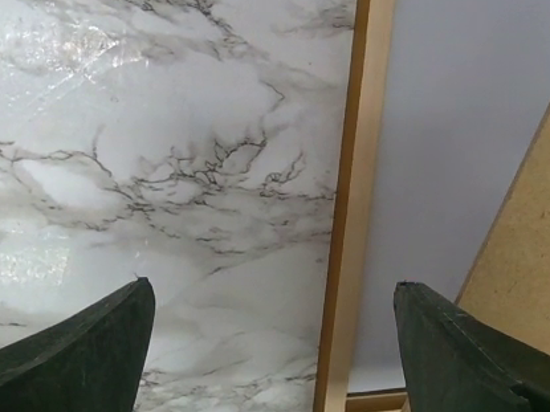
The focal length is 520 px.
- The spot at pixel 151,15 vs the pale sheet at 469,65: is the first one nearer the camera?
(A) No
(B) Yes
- B
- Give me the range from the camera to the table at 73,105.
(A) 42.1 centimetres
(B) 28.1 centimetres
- B
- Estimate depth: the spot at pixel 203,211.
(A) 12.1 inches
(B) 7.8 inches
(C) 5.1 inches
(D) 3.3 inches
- A
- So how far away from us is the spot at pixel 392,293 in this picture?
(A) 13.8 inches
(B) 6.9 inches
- A
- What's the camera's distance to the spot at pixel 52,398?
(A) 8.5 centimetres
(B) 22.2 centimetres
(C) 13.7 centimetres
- A
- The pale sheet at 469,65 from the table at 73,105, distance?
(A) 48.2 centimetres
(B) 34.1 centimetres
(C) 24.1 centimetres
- C
